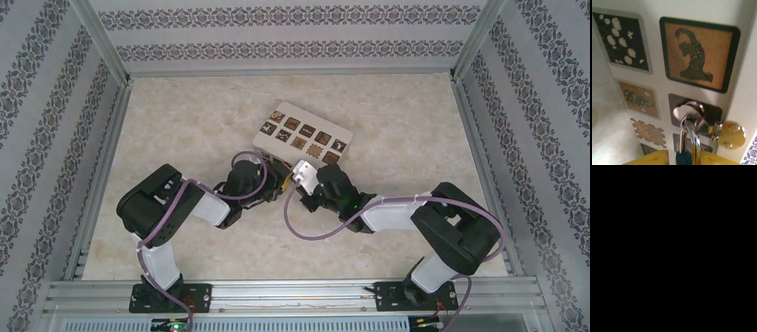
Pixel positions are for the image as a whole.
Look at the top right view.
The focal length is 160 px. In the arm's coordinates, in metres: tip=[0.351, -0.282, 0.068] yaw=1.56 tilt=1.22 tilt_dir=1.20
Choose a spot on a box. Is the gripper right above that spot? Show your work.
Box: at (750, 49)
Where the gripper would land: (609, 130)
Error right in the picture ~ 0.012 m
Error up in the picture ~ 0.066 m
Picture right, in the arm's axes = (cos(yaw), sin(yaw)) = (cos(1.56), sin(1.56)) = (0.011, 1.000)
Picture up, in the arm's axes = (-sin(yaw), cos(yaw)) = (-1.000, 0.011)
Move = error right * picture right + error up * picture up = 0.012 * (0.011, 1.000) + 0.066 * (-1.000, 0.011) = (-0.066, 0.013) m
New position = tip + move = (0.351, -0.282) + (-0.066, 0.013) = (0.285, -0.269) m
Distance to move = sqrt((-0.066)**2 + 0.013**2) = 0.067 m
Lined up (within 0.02 m)? 0.067 >= 0.02, so no
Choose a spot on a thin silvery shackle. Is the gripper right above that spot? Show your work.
Thin silvery shackle: at (692, 141)
Where the gripper would land: (609, 130)
Error right in the picture ~ 0.000 m
Error up in the picture ~ 0.024 m, ignoring height (the point only appears below the landing spot because of the viewpoint)
Picture right, in the arm's axes = (cos(yaw), sin(yaw)) = (cos(1.56), sin(1.56)) = (0.011, 1.000)
Picture up, in the arm's axes = (-sin(yaw), cos(yaw)) = (-1.000, 0.011)
Move = error right * picture right + error up * picture up = 0.000 * (0.011, 1.000) + 0.024 * (-1.000, 0.011) = (-0.024, 0.000) m
New position = tip + move = (0.351, -0.282) + (-0.024, 0.000) = (0.327, -0.282) m
Distance to move = sqrt((-0.024)**2 + 0.000**2) = 0.024 m
Lined up (within 0.02 m)? 0.024 >= 0.02, so no
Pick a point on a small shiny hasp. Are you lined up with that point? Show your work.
Small shiny hasp: at (688, 110)
Where the gripper would land: (609, 130)
Error right in the picture ~ 0.012 m
Error up in the picture ~ 0.031 m
Picture right, in the arm's axes = (cos(yaw), sin(yaw)) = (cos(1.56), sin(1.56)) = (0.011, 1.000)
Picture up, in the arm's axes = (-sin(yaw), cos(yaw)) = (-1.000, 0.011)
Move = error right * picture right + error up * picture up = 0.012 * (0.011, 1.000) + 0.031 * (-1.000, 0.011) = (-0.031, 0.012) m
New position = tip + move = (0.351, -0.282) + (-0.031, 0.012) = (0.320, -0.270) m
Distance to move = sqrt((-0.031)**2 + 0.012**2) = 0.033 m
Lined up (within 0.02 m)? 0.033 >= 0.02, so no
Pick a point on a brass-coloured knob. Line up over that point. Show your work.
Brass-coloured knob: at (732, 134)
Where the gripper would land: (609, 130)
Error right in the picture ~ 0.008 m
Error up in the picture ~ 0.027 m, ignoring height (the point only appears below the landing spot because of the viewpoint)
Picture right, in the arm's axes = (cos(yaw), sin(yaw)) = (cos(1.56), sin(1.56)) = (0.011, 1.000)
Picture up, in the arm's axes = (-sin(yaw), cos(yaw)) = (-1.000, 0.011)
Move = error right * picture right + error up * picture up = 0.008 * (0.011, 1.000) + 0.027 * (-1.000, 0.011) = (-0.027, 0.008) m
New position = tip + move = (0.351, -0.282) + (-0.027, 0.008) = (0.324, -0.274) m
Distance to move = sqrt((-0.027)**2 + 0.008**2) = 0.028 m
Lined up already (within 0.02 m)? 0.028 >= 0.02, so no
